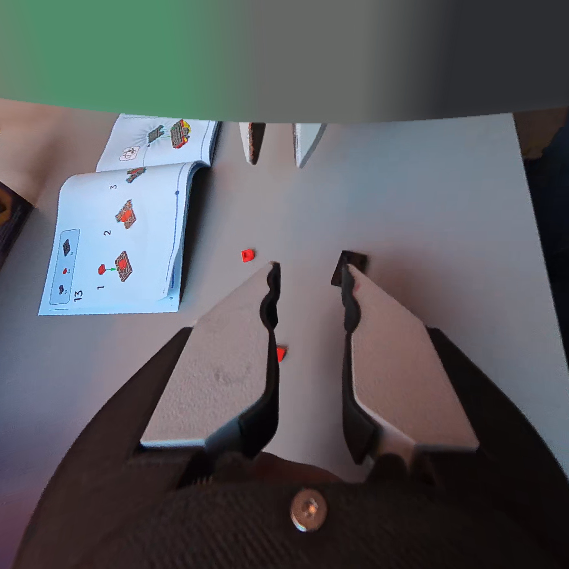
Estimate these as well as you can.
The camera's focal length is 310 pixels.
Operator: Please tell me the depth of pixel (271, 436) as seen from the camera. A rough figure will do.
Robot: 8 centimetres
Operator: For pixel (405, 184) and pixel (199, 151), which is farther from the camera?
Robot: pixel (199, 151)
Operator: From the camera's point of view, which is nearer: pixel (529, 271) or pixel (267, 224)?
Robot: pixel (529, 271)
